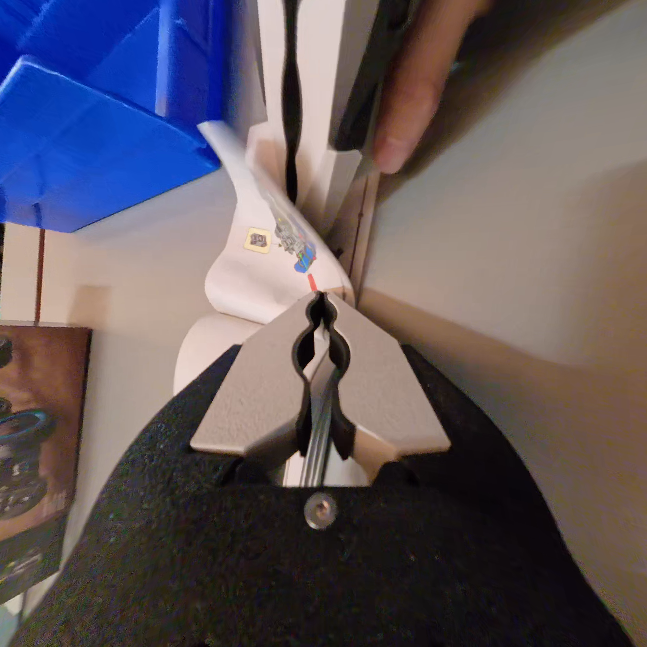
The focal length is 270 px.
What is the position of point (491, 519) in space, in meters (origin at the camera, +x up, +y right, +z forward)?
(-0.038, 0.032, 0.052)

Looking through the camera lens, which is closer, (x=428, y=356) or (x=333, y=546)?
(x=333, y=546)

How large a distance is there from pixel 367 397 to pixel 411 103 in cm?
10.2

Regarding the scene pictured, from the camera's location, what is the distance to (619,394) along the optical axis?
96mm

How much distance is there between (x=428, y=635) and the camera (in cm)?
3.7

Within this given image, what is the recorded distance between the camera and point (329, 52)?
0.262 feet

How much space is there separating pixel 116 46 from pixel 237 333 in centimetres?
36.3

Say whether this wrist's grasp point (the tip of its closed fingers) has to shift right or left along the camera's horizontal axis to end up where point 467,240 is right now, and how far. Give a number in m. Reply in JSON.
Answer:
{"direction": "right", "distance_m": 0.065}

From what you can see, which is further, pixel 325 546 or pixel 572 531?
pixel 572 531

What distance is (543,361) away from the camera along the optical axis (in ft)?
0.349

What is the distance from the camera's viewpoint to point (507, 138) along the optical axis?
0.117 metres

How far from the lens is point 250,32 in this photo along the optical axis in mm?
198

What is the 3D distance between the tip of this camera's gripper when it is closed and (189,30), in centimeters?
17.8

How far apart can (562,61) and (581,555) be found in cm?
18.9

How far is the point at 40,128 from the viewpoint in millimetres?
152

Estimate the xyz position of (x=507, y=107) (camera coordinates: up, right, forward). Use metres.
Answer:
(0.093, 0.080, 0.117)

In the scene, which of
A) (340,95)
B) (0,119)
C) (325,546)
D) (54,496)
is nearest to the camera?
(325,546)

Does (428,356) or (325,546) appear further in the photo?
(428,356)

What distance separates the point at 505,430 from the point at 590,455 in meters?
0.026

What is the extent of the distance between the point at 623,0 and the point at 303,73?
0.407ft

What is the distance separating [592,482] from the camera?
0.320 feet

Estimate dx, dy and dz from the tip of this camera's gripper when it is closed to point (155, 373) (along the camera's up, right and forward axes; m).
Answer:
(-0.057, -0.142, 0.077)

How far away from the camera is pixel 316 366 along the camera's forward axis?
0.482 feet

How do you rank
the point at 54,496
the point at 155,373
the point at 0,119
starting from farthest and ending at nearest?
1. the point at 54,496
2. the point at 155,373
3. the point at 0,119

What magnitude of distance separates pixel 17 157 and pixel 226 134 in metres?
0.148

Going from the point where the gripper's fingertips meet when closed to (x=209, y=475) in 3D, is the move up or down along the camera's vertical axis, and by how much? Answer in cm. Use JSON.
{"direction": "down", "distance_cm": 4.8}

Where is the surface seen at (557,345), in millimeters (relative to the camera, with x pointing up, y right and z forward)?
(-9, 90, 105)
